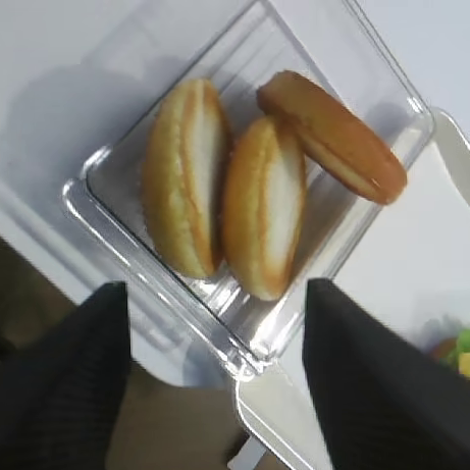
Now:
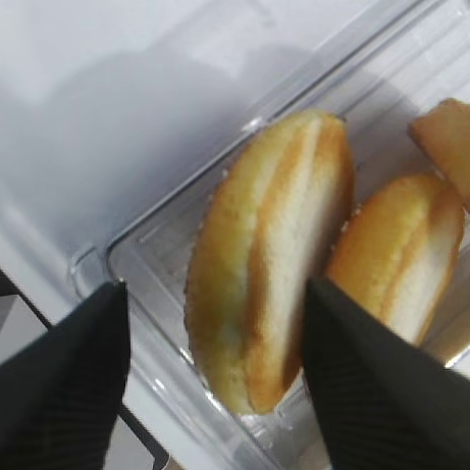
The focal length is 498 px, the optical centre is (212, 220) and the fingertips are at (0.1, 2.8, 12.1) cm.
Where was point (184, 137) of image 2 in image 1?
[113, 118]
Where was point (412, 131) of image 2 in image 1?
[259, 94]
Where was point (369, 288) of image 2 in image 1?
[252, 172]
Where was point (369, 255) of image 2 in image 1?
[247, 156]
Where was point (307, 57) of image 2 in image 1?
[185, 63]
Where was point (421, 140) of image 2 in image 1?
[265, 95]
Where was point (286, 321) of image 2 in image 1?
[207, 205]
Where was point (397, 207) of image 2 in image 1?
[257, 130]
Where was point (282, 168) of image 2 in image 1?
[188, 105]
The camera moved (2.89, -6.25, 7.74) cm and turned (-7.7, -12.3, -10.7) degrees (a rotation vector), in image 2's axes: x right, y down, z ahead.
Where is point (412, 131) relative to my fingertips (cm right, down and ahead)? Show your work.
Same point in image 1: (259, 94)
Lens distortion: small
Without the rotation = (259, 94) rotated by (7.7, 12.3, 10.7) degrees = (407, 34)
Disparity in y = 34 - 131 = -97 px
Pixels from centre = 34 - 220 = -186 px
Depth = (focal length * move down - pixels from centre * move ahead) / disparity = (498 * (-6.25) - (-186) * 7.74) / (-97) = (-3112.5 - (-1439.64)) / (-97) = -1672.86 / (-97) = 17.2 cm
Right of the camera = (x - centre x) * depth / focal length = (412 - 212) * 17.2 / 498 = 6.9 cm
Down from the camera = (y - centre y) * depth / focal length = (131 - 220) * 17.2 / 498 = -3.1 cm
From the fingertips = (right, down, depth) - fingertips = (6.9, -3.1, 17.2) - (0.1, 2.8, 12.1) = (6.8, -5.9, 5.1) cm
Between the fingers? no
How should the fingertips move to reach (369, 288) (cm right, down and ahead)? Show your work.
Same point in image 1: (252, 172)
Lens distortion: small
Without the rotation = (252, 172) rotated by (7.7, 12.3, 10.7) degrees = (380, 119)
Disparity in y = 119 - 288 = -169 px
Pixels from centre = 119 - 220 = -101 px
Depth = (focal length * move down - pixels from centre * move ahead) / disparity = (498 * (-6.25) - (-101) * 7.74) / (-169) = (-3112.5 - (-781.74)) / (-169) = -2330.76 / (-169) = 13.8 cm
Right of the camera = (x - centre x) * depth / focal length = (369 - 212) * 13.8 / 498 = 4.4 cm
Down from the camera = (y - centre y) * depth / focal length = (288 - 220) * 13.8 / 498 = 1.9 cm
From the fingertips = (right, down, depth) - fingertips = (4.4, 1.9, 13.8) - (0.1, 2.8, 12.1) = (4.3, -0.9, 1.7) cm
Between the fingers? no
